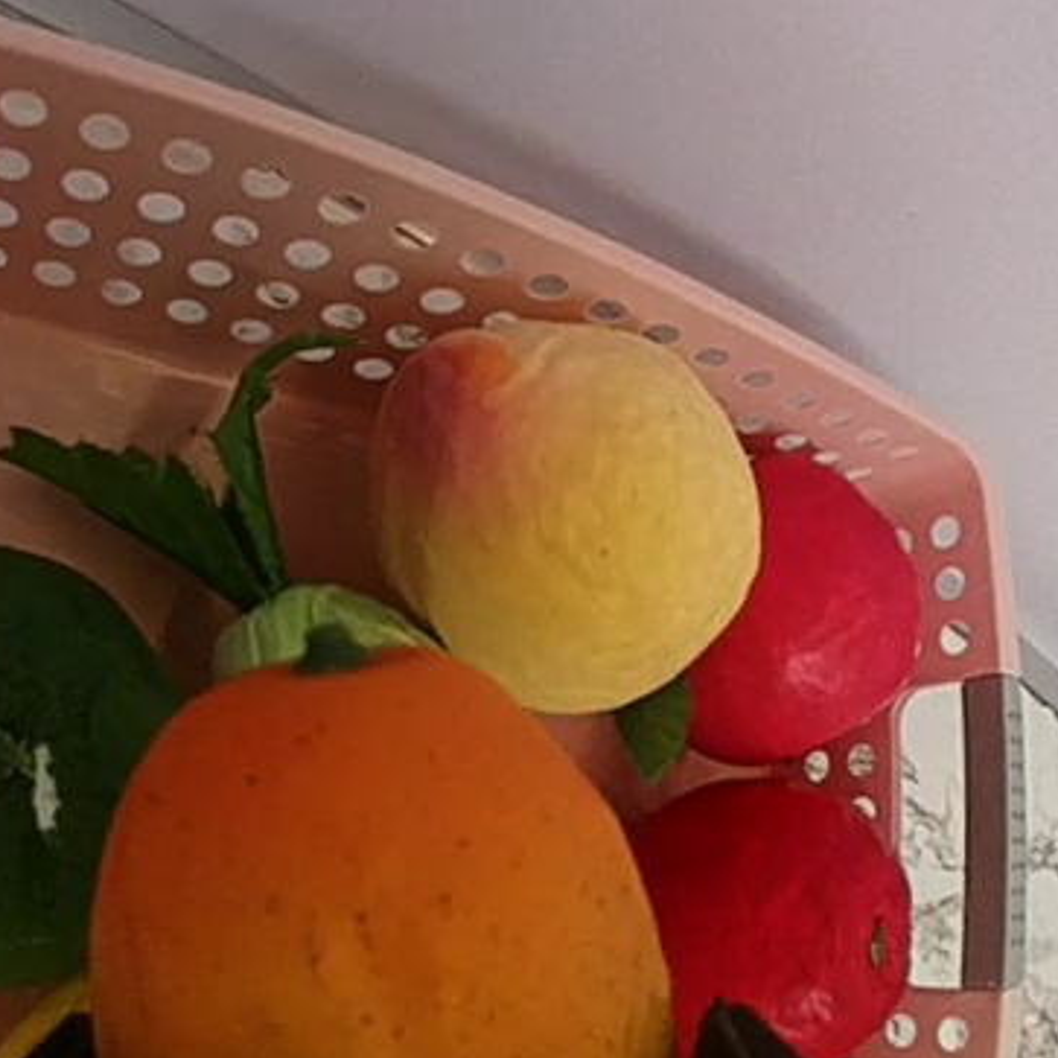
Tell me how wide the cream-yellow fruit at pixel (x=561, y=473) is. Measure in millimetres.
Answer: It measures about 71 mm.
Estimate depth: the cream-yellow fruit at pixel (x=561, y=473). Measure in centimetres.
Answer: Roughly 16.1 cm from the viewpoint.
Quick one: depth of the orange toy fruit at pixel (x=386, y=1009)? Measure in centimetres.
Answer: About 7.1 cm.
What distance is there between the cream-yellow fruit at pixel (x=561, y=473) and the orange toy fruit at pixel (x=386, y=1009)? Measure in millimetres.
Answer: 106 mm or so.
